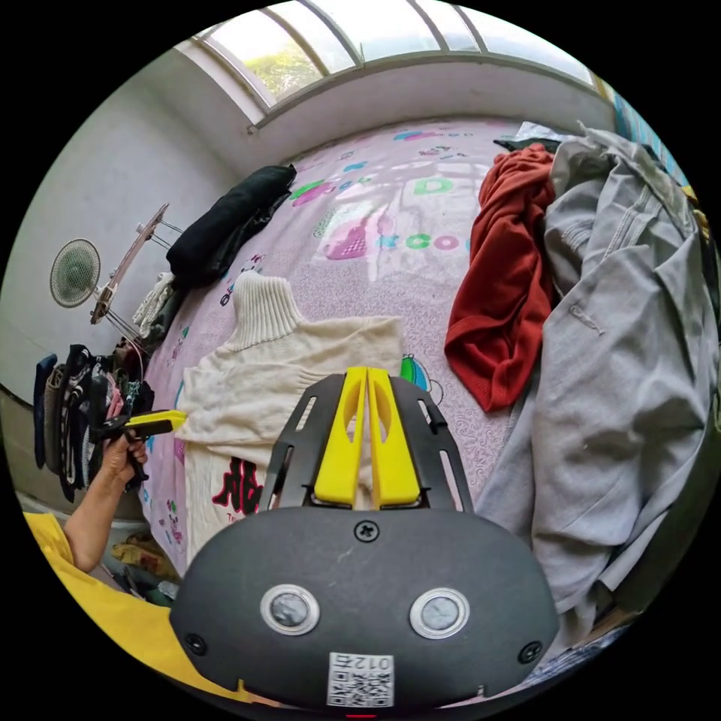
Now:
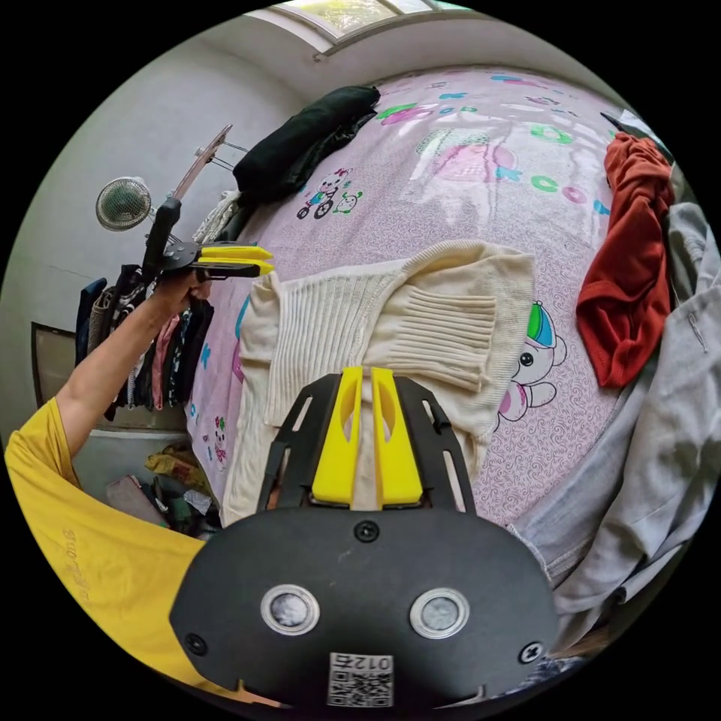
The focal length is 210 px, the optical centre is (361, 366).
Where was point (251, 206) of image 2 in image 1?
[184, 290]
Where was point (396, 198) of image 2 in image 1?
[294, 284]
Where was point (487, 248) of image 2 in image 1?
[357, 323]
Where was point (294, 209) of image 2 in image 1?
[218, 295]
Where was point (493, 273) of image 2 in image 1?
[362, 342]
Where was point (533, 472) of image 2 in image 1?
hidden
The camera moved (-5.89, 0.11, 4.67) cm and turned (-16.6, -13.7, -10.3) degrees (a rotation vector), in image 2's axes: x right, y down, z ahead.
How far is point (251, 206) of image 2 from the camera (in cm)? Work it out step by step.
Match in image 1: (184, 290)
Lens distortion: too large to triangulate
Depth ≈ 63.0 cm
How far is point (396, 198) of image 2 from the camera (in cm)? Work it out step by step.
Match in image 1: (294, 284)
Lens distortion: too large to triangulate
Depth ≈ 26.9 cm
